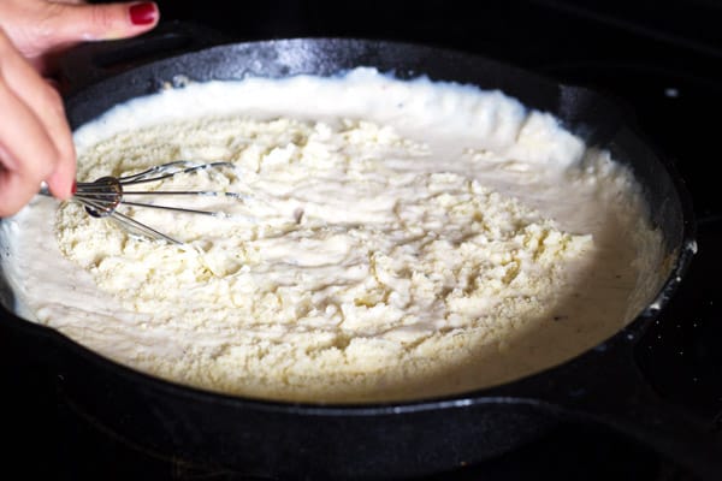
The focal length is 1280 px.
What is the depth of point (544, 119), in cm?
65.4
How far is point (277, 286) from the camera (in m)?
0.549
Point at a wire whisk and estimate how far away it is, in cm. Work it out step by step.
Pixel: (117, 194)
Opposite edges: (42, 194), (244, 196)
Apparent size = √((244 − 42)² + (196 − 194)²) = 202 px
Physical size ≈ 8.7 cm
Depth = focal length × physical size / apparent size = 1280 × 8.7 / 202 = 55.1 cm
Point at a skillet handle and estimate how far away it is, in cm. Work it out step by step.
Pixel: (132, 52)
Opposite edges: (58, 73), (224, 34)
Apparent size = √((224 − 58)² + (73 − 34)²) = 171 px
Physical size ≈ 8.8 cm
Depth = focal length × physical size / apparent size = 1280 × 8.8 / 171 = 65.9 cm
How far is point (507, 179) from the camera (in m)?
0.633
